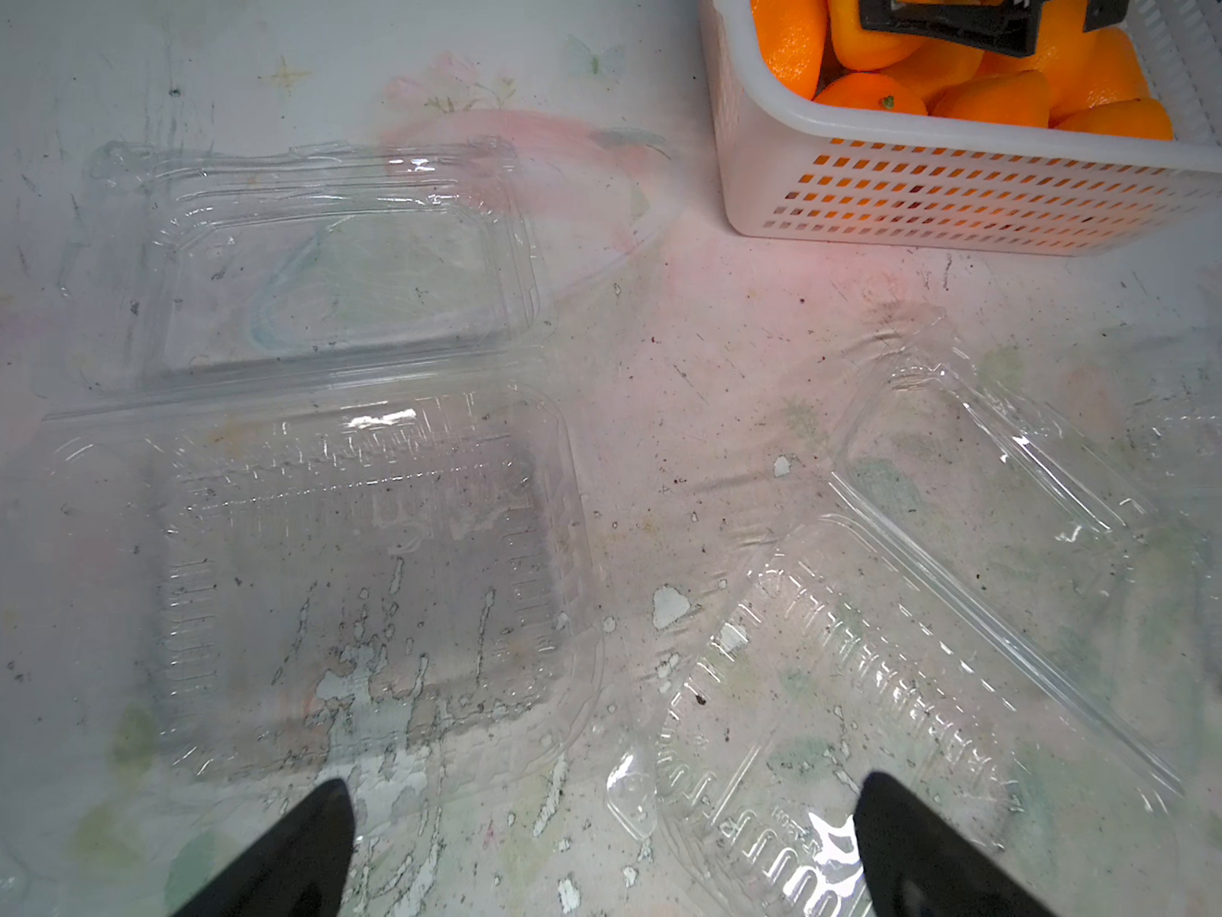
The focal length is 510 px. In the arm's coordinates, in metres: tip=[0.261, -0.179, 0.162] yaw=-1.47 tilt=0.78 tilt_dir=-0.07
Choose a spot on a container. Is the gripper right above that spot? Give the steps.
Container: pixel (293, 562)
Spot straight below the gripper: (551, 706)
Gap right in the picture ≈ -0.122 m
Gap up in the picture ≈ 0.063 m
Picture right, in the arm's axes = (cos(yaw), sin(yaw)) = (cos(-1.47), sin(-1.47)) = (0.101, -0.995)
Picture up, in the arm's axes = (-sin(yaw), cos(yaw)) = (0.995, 0.101)
Move = gap right × picture right + gap up × picture up = -0.122 × (0.101, -0.995) + 0.063 × (0.995, 0.101) = (0.050, 0.128) m
Target = tip + move = (0.261, -0.179) + (0.050, 0.128) = (0.311, -0.051) m
Length of the move = √(0.050² + 0.128²) = 0.137 m
Lined up (within 0.02 m)? 0.137 ≥ 0.02, so no
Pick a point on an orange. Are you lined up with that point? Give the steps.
Orange: pixel (863, 90)
Spot straight below the gripper: (551, 706)
Gap right in the picture ≈ 0.154 m
Gap up in the picture ≈ 0.291 m
Picture right, in the arm's axes = (cos(yaw), sin(yaw)) = (cos(-1.47), sin(-1.47)) = (0.101, -0.995)
Picture up, in the arm's axes = (-sin(yaw), cos(yaw)) = (0.995, 0.101)
Move = gap right × picture right + gap up × picture up = 0.154 × (0.101, -0.995) + 0.291 × (0.995, 0.101) = (0.305, -0.124) m
Target = tip + move = (0.261, -0.179) + (0.305, -0.124) = (0.566, -0.303) m
Length of the move = √(0.305² + (-0.124)²) = 0.329 m
Lined up (within 0.02 m)? 0.329 ≥ 0.02, so no
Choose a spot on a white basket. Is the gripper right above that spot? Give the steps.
White basket: pixel (828, 173)
Spot straight below the gripper: (551, 706)
Gap right in the picture ≈ 0.126 m
Gap up in the picture ≈ 0.234 m
Picture right, in the arm's axes = (cos(yaw), sin(yaw)) = (cos(-1.47), sin(-1.47)) = (0.101, -0.995)
Picture up, in the arm's axes = (-sin(yaw), cos(yaw)) = (0.995, 0.101)
Move = gap right × picture right + gap up × picture up = 0.126 × (0.101, -0.995) + 0.234 × (0.995, 0.101) = (0.246, -0.102) m
Target = tip + move = (0.261, -0.179) + (0.246, -0.102) = (0.507, -0.281) m
Length of the move = √(0.246² + (-0.102)²) = 0.266 m
Lined up (within 0.02 m)? 0.266 ≥ 0.02, so no
